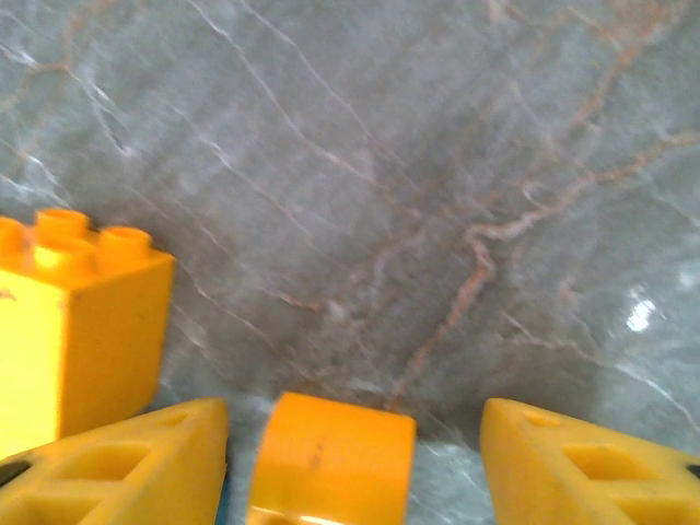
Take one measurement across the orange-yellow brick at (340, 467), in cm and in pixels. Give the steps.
True size: about 3.1 cm
Opposite edges: (257, 456), (411, 478)
Size in pixels = sqrt((411 - 257)^2 + (478 - 456)^2) = 156 px
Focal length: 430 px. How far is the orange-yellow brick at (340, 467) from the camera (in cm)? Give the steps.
Depth = focal length * true size / size in pixels = 430 * 3.1 / 156 = 8.5 cm
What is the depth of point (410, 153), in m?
0.086
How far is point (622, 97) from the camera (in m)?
0.077
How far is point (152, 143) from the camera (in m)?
0.095
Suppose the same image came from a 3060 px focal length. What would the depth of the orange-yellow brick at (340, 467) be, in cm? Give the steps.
Depth = focal length * true size / size in pixels = 3060 * 3.1 / 156 = 60.8 cm
